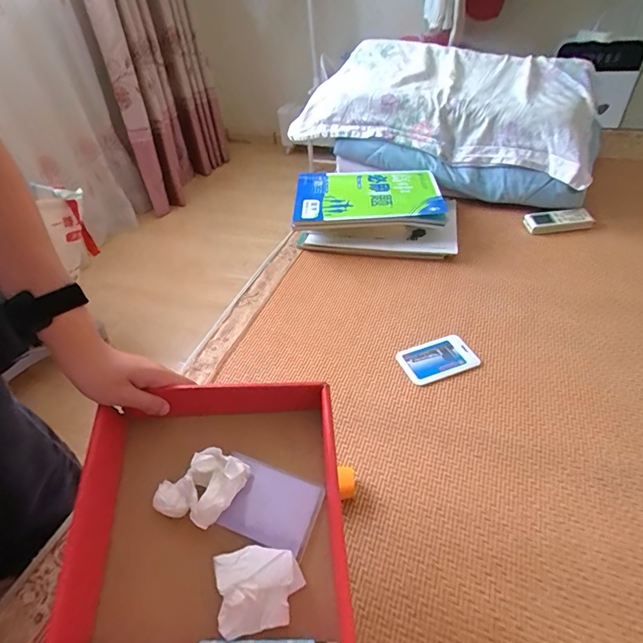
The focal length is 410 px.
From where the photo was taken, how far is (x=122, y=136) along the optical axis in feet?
5.871

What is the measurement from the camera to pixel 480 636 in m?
0.374

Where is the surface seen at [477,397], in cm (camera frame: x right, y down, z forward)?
(21.2, 10.4, 56.4)

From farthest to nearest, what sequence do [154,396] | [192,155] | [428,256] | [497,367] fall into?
[192,155] > [428,256] > [497,367] > [154,396]

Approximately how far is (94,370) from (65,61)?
168.3 cm

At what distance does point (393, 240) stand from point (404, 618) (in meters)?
0.631

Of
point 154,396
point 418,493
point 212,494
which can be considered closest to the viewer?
point 212,494

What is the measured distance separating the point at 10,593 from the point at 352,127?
0.980 metres

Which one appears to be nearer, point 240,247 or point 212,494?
point 212,494

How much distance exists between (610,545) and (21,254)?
631 millimetres

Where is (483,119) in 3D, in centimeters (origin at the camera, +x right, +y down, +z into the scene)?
(33.0, -41.1, 84.2)

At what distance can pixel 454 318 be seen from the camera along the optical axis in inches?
26.83

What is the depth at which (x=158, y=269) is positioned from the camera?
2025mm

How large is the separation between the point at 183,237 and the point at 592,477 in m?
1.939

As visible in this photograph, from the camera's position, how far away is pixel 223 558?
343 mm

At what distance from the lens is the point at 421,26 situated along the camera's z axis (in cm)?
170.8

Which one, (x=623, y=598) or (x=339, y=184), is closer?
(x=623, y=598)

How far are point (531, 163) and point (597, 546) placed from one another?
70.2 centimetres

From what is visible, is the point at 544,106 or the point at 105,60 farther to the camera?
the point at 105,60

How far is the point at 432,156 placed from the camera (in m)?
0.918

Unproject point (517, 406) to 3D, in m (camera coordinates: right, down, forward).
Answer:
(0.260, 0.113, 0.549)

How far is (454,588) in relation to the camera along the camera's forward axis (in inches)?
15.94

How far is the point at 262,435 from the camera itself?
0.422 meters
